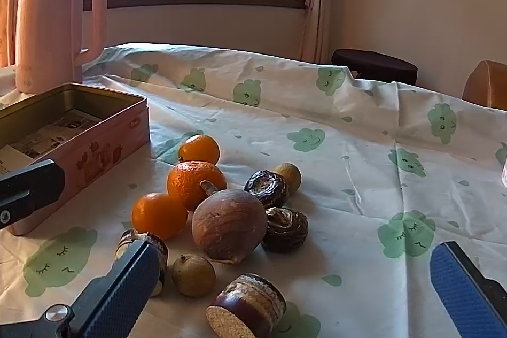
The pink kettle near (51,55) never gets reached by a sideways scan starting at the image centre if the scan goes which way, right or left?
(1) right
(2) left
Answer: (1) right
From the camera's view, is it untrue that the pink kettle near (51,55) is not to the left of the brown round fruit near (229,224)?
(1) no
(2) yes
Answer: (2) yes
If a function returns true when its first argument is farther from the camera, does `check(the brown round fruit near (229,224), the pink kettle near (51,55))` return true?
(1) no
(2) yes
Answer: (1) no
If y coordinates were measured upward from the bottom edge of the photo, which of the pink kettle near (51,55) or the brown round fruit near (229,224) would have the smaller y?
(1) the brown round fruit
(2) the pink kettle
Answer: (1) the brown round fruit
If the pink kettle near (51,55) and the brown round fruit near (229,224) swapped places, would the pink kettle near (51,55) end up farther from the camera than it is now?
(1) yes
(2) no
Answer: (2) no
